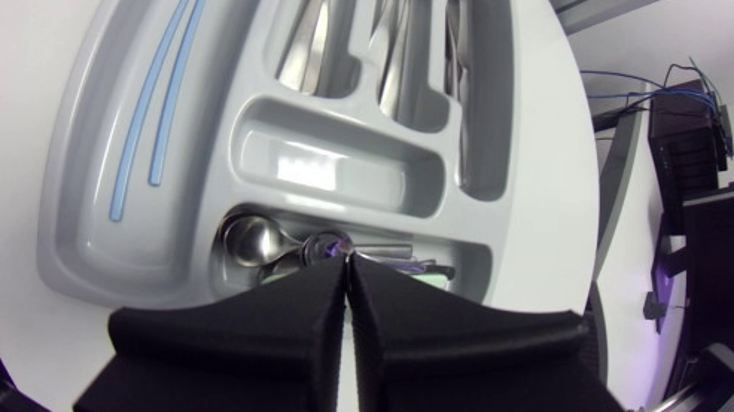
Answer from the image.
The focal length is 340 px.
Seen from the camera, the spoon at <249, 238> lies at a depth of 17 centimeters.
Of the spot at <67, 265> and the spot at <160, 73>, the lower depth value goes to the spot at <67, 265>.
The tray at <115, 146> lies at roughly 15 centimeters from the camera.
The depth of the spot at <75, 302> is 13 centimeters.
